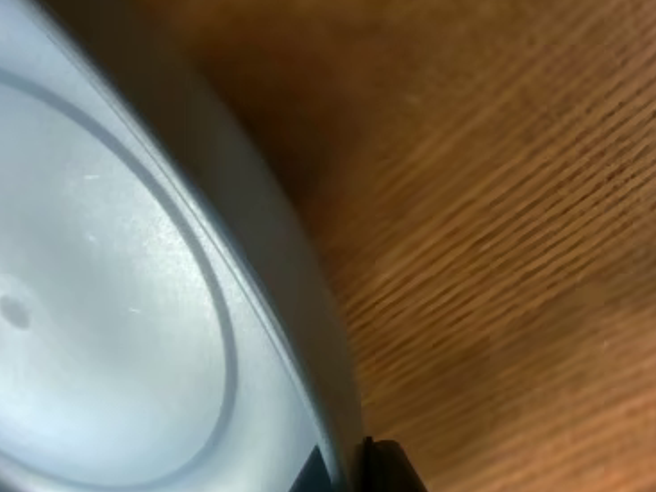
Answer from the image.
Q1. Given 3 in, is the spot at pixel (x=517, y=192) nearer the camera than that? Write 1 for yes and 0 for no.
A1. 0

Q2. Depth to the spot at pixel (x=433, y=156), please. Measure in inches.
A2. 4.4

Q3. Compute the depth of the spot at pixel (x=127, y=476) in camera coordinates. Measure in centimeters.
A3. 13.8

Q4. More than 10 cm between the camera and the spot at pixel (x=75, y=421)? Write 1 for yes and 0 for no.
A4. 1

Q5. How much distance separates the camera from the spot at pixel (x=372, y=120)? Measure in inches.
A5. 4.5

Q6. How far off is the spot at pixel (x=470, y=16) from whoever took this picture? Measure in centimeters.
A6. 10.1

